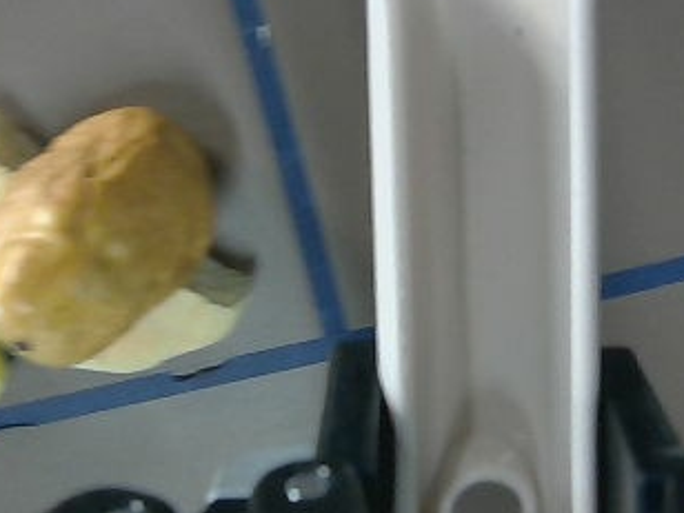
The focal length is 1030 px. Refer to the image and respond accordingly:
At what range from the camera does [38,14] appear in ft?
1.09

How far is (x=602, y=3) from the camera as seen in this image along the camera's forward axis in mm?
340

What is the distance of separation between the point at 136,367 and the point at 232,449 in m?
0.06

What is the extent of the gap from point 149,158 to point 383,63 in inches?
7.21

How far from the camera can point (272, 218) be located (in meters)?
0.35

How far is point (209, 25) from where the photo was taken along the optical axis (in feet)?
1.09

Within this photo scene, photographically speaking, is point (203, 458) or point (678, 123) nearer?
point (678, 123)

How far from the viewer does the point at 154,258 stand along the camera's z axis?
0.30 meters

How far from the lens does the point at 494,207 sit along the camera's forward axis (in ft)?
0.49

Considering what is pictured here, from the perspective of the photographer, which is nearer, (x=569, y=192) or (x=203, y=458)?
(x=569, y=192)

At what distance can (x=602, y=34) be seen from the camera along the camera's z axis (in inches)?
13.49

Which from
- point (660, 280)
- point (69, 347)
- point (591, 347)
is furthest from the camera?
point (660, 280)

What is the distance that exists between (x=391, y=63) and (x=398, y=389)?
4.6 cm

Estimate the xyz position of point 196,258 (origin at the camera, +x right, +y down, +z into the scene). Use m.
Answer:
(-0.046, 0.000, 0.331)

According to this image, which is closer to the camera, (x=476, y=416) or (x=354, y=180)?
(x=476, y=416)

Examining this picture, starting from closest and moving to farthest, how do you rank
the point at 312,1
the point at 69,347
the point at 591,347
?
the point at 591,347
the point at 69,347
the point at 312,1

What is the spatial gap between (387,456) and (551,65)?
0.194 feet

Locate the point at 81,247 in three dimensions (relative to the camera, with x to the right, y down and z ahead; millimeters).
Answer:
(-69, -3, 279)

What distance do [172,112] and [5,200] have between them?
0.07 m

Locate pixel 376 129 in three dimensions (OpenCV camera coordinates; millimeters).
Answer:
(5, -17, 141)

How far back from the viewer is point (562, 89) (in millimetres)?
144

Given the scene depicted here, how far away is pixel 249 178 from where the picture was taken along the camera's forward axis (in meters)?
0.35

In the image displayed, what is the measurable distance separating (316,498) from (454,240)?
5.6 centimetres
